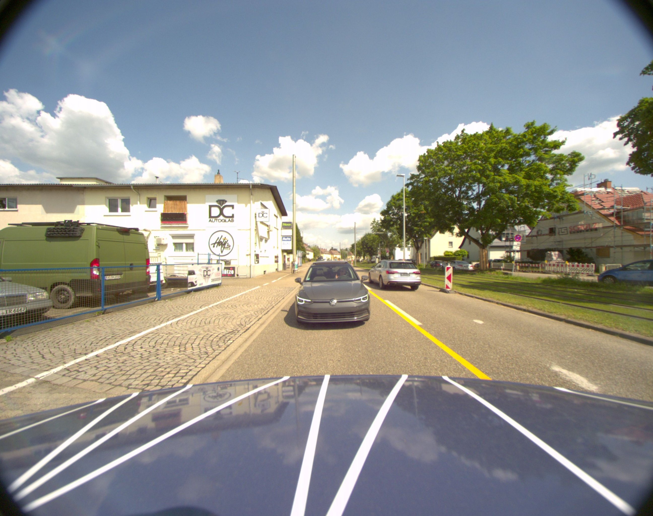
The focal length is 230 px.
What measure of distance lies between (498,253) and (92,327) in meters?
51.3

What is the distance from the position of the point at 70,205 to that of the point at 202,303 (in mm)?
19305

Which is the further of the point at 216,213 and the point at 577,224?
the point at 577,224

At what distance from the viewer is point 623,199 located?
25.3 metres

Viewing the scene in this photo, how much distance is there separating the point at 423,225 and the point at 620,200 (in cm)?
2038

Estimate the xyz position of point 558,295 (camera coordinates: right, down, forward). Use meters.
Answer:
(10.45, 1.57, 10.39)

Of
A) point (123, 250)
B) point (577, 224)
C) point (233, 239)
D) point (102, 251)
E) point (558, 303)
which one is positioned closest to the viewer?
point (102, 251)

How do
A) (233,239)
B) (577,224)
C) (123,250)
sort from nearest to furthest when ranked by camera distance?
(123,250), (233,239), (577,224)

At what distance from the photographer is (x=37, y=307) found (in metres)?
4.67

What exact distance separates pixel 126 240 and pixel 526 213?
30154 mm

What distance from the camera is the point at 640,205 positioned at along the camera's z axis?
22.9 meters

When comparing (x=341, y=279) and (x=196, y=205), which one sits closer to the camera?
(x=341, y=279)

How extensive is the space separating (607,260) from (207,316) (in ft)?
122

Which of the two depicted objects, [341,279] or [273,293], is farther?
[273,293]

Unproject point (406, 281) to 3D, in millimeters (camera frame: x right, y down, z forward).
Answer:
(3053, 791, 8887)

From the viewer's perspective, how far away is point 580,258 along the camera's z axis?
2516 cm

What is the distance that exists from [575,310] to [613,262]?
2660cm

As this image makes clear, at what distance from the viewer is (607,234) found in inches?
945

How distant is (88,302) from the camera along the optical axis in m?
6.95

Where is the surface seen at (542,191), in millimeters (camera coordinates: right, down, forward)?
(16966, -5484, 18163)

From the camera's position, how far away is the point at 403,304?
314 inches

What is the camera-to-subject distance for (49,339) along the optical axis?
469 centimetres

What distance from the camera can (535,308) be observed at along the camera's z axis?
727 cm
